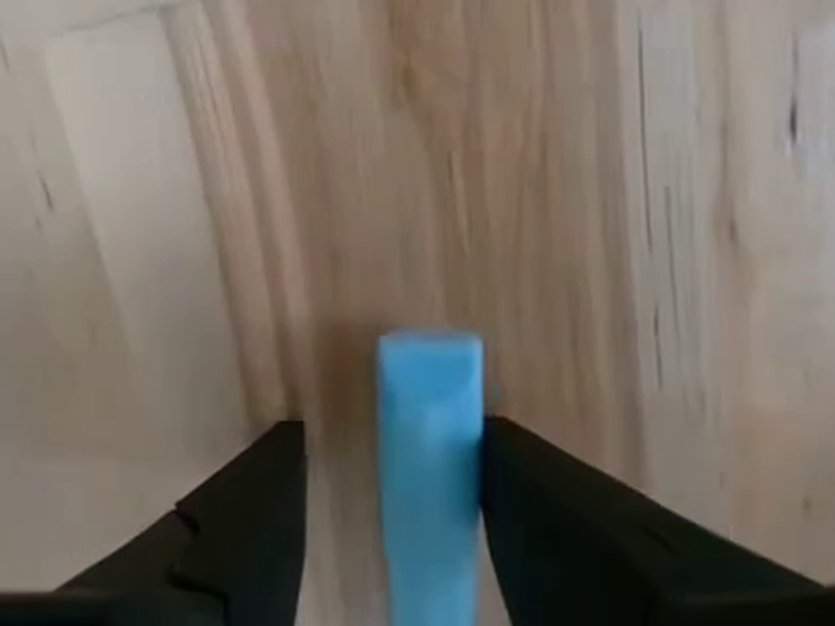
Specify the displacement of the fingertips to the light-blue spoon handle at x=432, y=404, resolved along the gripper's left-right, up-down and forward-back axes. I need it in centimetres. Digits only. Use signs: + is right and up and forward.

[0.2, 1.6, -1.7]

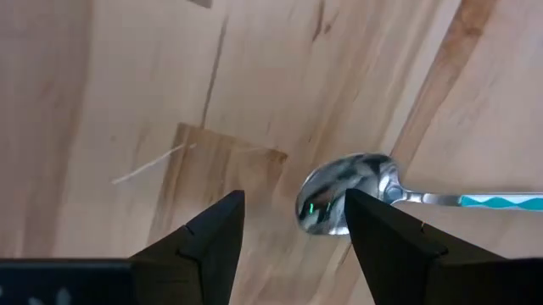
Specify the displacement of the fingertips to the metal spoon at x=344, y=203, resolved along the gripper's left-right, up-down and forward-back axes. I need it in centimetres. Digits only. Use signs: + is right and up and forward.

[1.9, 0.0, 0.0]

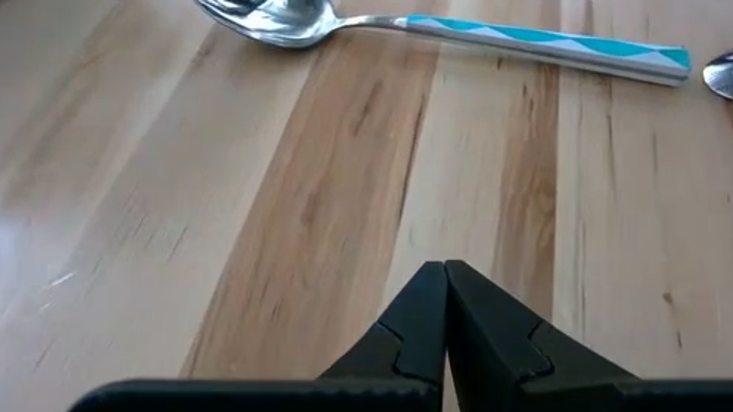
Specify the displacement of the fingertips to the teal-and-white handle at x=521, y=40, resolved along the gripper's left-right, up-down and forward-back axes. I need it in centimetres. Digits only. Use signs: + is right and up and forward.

[3.1, 5.1, 8.2]

